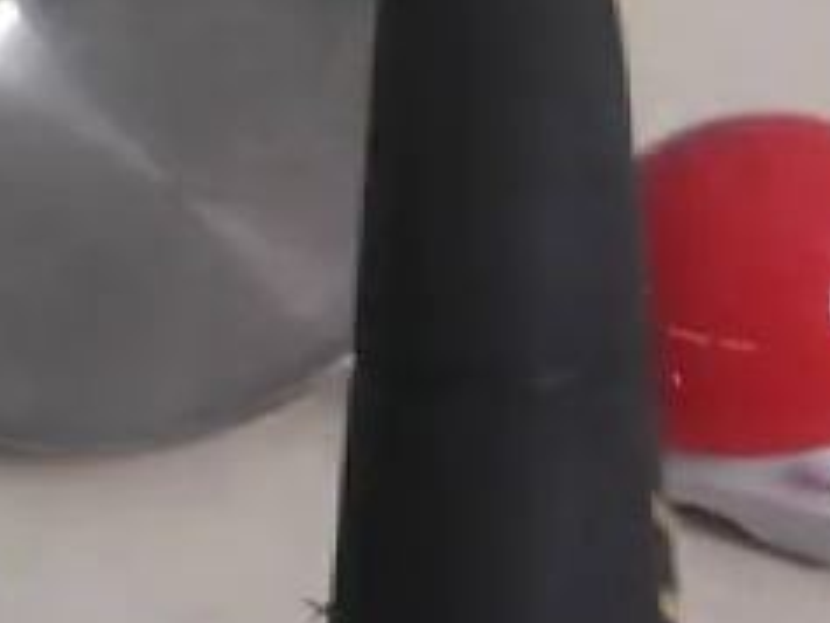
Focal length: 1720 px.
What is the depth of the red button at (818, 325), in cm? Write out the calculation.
True size ≈ 7.1 cm
Opposite edges: (799, 118), (829, 442)
Size in the image = √((829 − 799)² + (442 − 118)²) = 325 px
Depth = focal length × true size ÷ size in the image = 1720 × 7.1 ÷ 325 = 37.6 cm
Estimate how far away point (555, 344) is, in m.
0.100
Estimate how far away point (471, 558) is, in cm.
9.3
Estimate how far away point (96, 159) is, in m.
0.501
